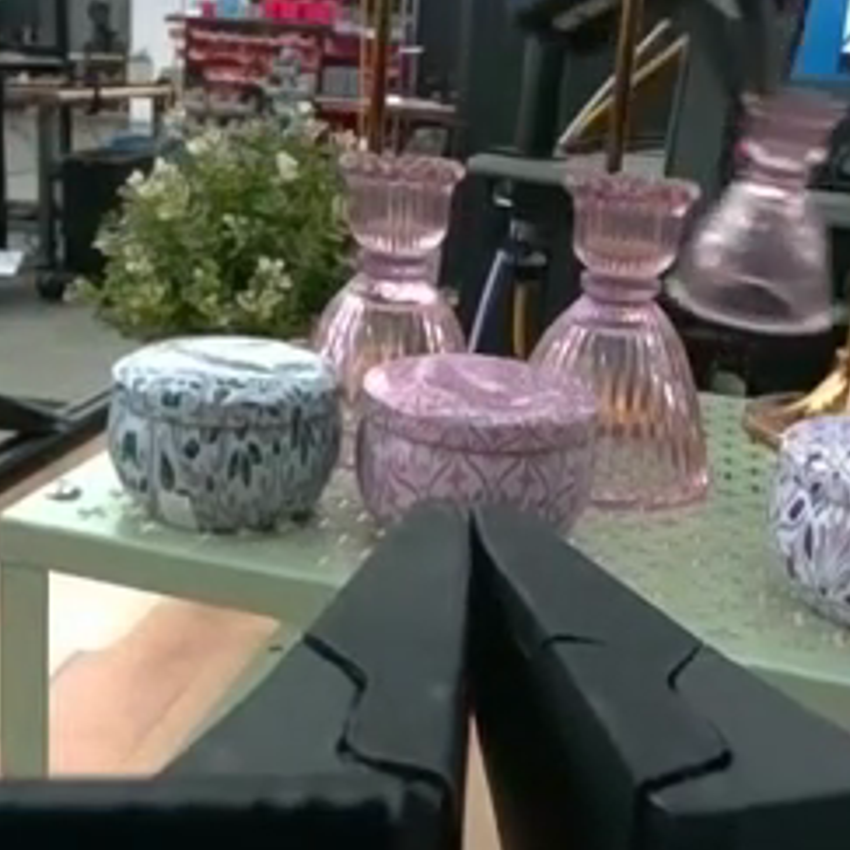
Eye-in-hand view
[request] What's the round patterned tin @ [222, 404]'s width in centimeters?
[reply] It's about 6.5 centimetres across.
